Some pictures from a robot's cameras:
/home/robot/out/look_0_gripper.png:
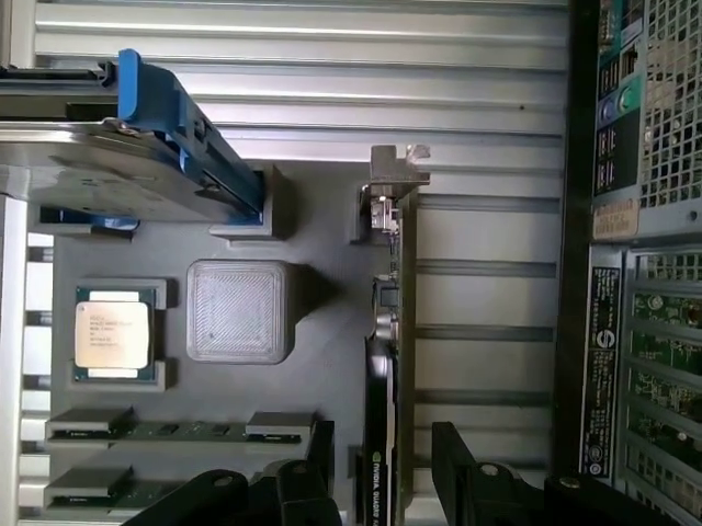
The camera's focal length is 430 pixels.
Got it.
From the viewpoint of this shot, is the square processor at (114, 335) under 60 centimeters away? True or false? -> true
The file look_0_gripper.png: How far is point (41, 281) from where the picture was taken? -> roughly 26.3 centimeters
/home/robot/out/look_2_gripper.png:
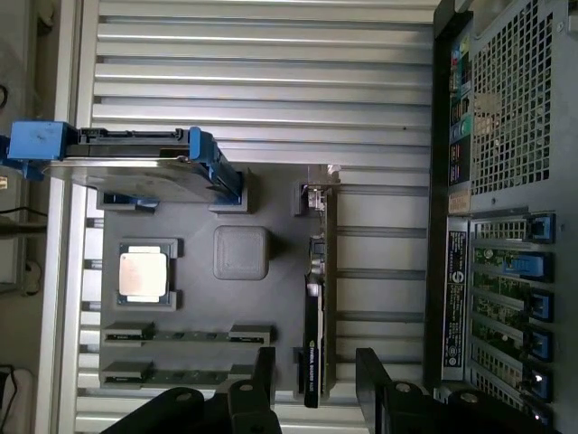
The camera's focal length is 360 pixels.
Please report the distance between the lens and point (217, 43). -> roughly 34.3 centimeters
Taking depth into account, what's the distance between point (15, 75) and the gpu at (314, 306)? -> roughly 127.6 centimeters
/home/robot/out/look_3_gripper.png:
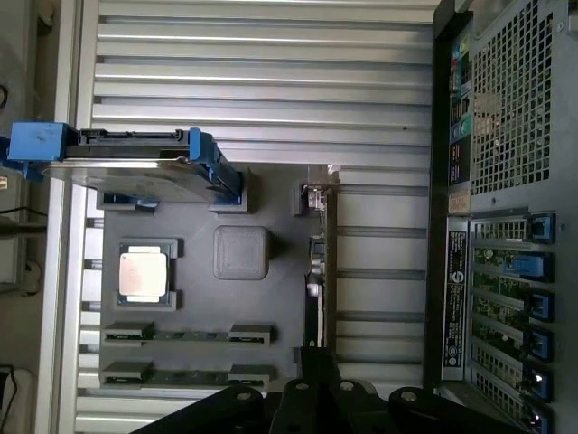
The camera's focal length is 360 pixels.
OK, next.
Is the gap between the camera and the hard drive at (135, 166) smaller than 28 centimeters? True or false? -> true
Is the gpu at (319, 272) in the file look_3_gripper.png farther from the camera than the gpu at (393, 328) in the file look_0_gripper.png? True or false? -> true
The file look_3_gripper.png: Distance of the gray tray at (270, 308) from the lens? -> roughly 32.4 centimeters
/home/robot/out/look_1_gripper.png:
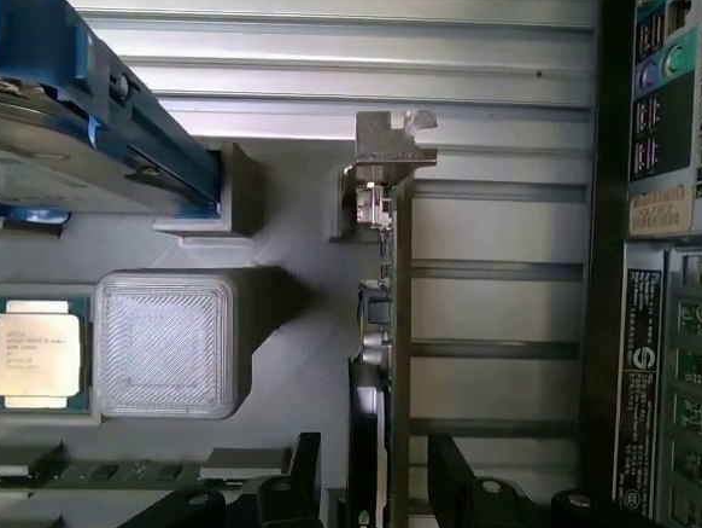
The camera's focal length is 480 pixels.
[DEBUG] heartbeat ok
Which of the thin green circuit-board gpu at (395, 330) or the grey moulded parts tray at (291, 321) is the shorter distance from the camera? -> the thin green circuit-board gpu
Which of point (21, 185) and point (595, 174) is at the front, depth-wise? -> point (21, 185)
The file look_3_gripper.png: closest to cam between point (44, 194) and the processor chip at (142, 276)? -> the processor chip at (142, 276)
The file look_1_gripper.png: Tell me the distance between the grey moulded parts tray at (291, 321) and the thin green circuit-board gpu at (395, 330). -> roughly 8.2 centimeters
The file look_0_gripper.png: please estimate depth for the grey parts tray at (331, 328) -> roughly 25.5 centimeters
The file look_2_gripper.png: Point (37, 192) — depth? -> roughly 117.7 centimeters
